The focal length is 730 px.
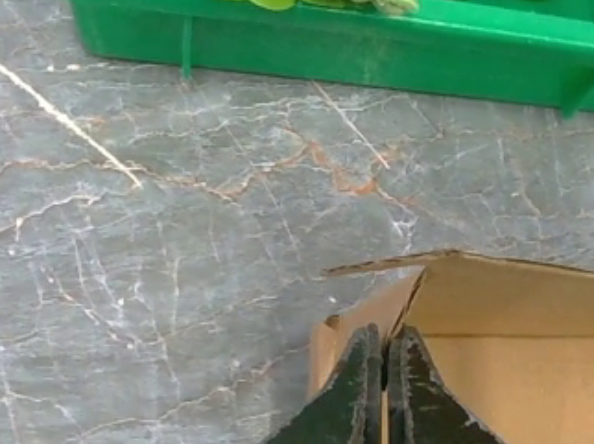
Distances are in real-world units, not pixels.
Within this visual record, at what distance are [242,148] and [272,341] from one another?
71mm

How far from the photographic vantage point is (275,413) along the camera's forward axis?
23.3cm

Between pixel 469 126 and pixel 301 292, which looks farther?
pixel 469 126

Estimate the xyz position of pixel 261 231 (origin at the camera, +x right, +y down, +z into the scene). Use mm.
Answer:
(-12, 3, 256)

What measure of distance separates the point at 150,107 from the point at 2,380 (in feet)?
0.339

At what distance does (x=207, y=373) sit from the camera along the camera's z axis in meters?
0.234

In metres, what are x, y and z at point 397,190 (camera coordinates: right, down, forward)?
(0.038, -0.012, 0.270)

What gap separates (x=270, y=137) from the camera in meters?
0.270

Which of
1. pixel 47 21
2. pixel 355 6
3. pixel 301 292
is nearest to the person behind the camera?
pixel 355 6

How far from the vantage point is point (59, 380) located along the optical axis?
227 millimetres

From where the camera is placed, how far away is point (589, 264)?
27.2 cm

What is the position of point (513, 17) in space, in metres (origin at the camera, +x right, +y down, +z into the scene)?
(0.070, -0.066, 0.230)

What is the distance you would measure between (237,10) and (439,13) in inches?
2.44

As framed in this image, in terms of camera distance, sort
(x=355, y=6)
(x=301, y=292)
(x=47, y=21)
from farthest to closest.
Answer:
(x=47, y=21) → (x=301, y=292) → (x=355, y=6)

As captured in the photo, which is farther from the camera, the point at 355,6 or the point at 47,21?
the point at 47,21

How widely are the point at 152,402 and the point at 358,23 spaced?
0.132 meters

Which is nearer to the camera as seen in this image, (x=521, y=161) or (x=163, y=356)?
(x=163, y=356)

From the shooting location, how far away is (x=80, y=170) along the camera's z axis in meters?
0.254

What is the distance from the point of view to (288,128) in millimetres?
273

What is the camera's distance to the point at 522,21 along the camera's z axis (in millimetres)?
230

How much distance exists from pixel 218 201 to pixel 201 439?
0.080m

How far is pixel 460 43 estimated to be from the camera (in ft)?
0.757

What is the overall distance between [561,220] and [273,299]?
11.9 cm
